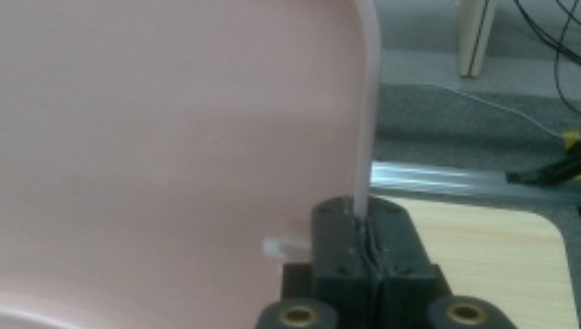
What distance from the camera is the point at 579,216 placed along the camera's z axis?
1.083m

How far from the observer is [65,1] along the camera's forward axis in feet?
0.572

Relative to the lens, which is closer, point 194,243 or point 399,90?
point 194,243

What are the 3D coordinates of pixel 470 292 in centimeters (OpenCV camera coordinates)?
(12.7, 9.0, 32.8)

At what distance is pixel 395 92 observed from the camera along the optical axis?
1461mm

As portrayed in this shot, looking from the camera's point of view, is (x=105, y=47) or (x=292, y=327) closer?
(x=292, y=327)

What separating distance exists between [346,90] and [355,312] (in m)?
0.079

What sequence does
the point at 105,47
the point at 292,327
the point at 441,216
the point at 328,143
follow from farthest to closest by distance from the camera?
1. the point at 441,216
2. the point at 105,47
3. the point at 328,143
4. the point at 292,327

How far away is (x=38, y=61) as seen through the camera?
0.603 ft

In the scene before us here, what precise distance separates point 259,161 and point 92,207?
7.4 cm

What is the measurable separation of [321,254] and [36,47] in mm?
150

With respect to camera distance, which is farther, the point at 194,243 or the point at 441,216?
the point at 441,216

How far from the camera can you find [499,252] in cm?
35.0

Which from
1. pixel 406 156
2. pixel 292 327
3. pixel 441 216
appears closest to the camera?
pixel 292 327

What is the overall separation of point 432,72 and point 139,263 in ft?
4.779

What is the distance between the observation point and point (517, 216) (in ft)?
1.220

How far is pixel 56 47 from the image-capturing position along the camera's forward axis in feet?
0.592

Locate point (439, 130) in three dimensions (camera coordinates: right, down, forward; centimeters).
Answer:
(41.2, -9.4, 132.6)

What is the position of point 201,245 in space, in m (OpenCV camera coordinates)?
(-0.033, 0.031, 0.183)

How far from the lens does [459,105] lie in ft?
4.576

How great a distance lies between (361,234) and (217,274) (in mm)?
100

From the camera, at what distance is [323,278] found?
0.077 m

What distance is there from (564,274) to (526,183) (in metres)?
0.910
